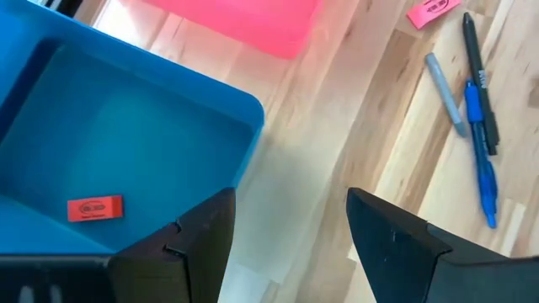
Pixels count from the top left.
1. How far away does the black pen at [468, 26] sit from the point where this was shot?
I'd say 26.9 cm.
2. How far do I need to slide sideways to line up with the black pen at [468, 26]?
18.6 cm to the right, roughly.
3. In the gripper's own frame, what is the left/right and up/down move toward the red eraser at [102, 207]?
To center the red eraser at [102, 207] on the tool axis, the gripper moves 17.0 cm to the left and 7.9 cm down.
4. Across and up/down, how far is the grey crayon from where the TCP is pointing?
Jog 15.3 cm to the right and 3.4 cm up.
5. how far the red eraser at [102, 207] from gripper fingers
22.5 cm, roughly.
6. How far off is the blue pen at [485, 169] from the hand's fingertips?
Approximately 23.4 cm.
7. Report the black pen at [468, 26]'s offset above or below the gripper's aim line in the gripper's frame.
The up/down offset of the black pen at [468, 26] from the tool axis, in the end effector's frame, is 8.3 cm up.
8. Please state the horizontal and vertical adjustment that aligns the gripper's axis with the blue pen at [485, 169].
In the tool frame, pointing the fingers straight at the blue pen at [485, 169] calls for a shift of 18.7 cm to the right and 4.3 cm down.
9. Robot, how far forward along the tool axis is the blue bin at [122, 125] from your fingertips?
The blue bin is 17.1 cm ahead.
